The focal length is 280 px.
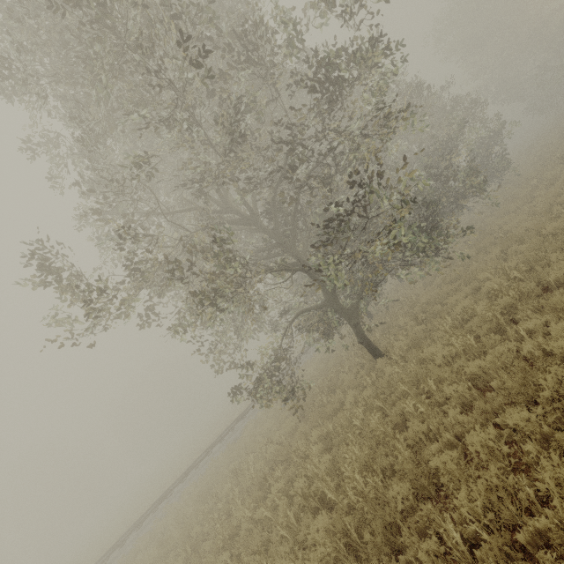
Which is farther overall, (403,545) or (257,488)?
(257,488)

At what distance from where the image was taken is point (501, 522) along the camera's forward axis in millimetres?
3734

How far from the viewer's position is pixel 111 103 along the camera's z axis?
8.48m

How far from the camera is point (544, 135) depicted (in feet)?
91.0

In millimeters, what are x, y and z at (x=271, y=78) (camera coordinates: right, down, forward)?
(-291, -5824, 8086)

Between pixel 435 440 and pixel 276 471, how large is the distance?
555cm

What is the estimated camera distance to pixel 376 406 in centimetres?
854

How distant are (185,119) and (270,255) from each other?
6273 millimetres

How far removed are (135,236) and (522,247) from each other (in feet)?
41.1

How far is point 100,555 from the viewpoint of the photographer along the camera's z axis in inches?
824

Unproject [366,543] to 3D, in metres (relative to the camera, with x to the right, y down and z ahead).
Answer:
(1.37, 4.26, 4.60)

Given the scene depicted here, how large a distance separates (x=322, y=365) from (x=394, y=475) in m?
11.9

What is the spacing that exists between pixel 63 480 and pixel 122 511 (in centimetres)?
2792

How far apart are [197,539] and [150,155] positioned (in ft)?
41.2

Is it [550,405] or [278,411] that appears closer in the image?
[550,405]

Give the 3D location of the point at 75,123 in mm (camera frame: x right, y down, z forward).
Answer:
(-6120, -4685, 8352)

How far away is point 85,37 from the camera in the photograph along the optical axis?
6.62 m

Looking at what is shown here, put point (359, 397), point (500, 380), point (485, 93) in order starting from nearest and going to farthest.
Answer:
point (500, 380) < point (359, 397) < point (485, 93)

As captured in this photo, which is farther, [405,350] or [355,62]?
[405,350]

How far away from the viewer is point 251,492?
10.3m

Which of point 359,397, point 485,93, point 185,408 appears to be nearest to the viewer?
point 359,397
